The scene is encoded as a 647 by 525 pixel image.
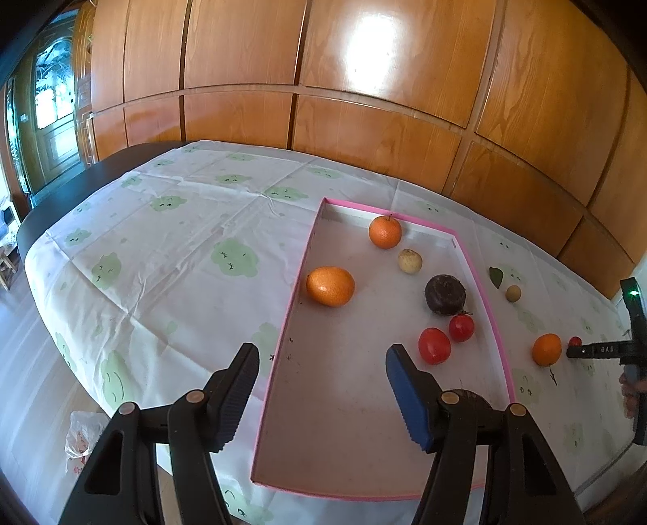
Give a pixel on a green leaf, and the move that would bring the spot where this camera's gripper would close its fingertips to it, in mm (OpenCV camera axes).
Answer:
(496, 277), offset (255, -41, 166)

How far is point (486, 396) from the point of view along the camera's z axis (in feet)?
0.557

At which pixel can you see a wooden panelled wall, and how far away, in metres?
(323, 81), 0.409 metres

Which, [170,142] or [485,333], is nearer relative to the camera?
[485,333]

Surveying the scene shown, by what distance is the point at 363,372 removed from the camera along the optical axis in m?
0.178

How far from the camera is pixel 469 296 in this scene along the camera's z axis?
24.5 cm

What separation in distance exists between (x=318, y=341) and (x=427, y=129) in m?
0.483

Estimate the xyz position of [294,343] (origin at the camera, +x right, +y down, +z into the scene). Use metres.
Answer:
(-0.020, 0.048, 0.187)

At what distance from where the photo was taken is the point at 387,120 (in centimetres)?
43.0

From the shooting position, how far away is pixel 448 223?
15.15 inches

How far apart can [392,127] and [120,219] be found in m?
0.537

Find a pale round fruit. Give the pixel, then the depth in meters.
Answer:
[409,260], 0.253 meters

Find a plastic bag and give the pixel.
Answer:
(81, 437)

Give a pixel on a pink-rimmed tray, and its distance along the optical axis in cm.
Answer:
[377, 323], 21.3 cm

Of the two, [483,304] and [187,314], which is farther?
[483,304]

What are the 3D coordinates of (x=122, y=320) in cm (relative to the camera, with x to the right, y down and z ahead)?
(-18.3, 3.6, 17.3)

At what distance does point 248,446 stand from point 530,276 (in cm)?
49.5

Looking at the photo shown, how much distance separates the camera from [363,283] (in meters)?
0.245

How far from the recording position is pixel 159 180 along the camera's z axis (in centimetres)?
37.5

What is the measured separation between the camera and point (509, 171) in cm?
39.0

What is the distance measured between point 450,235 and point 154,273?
1.205 feet

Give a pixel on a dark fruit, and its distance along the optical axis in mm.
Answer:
(445,294), 219 mm
